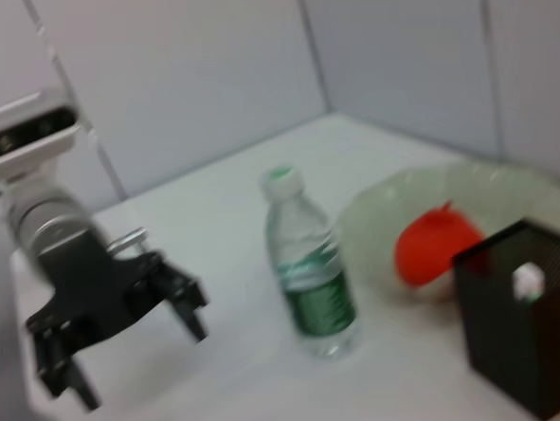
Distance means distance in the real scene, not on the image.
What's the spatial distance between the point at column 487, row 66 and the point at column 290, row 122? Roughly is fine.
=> ~42 centimeters
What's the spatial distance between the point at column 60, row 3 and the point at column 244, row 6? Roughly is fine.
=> ~28 centimeters
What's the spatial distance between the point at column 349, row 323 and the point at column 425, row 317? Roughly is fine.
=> ~8 centimeters
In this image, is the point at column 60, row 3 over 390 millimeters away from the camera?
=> yes
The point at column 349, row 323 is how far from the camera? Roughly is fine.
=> ~49 centimeters
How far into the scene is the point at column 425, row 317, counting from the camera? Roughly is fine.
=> ~52 centimeters
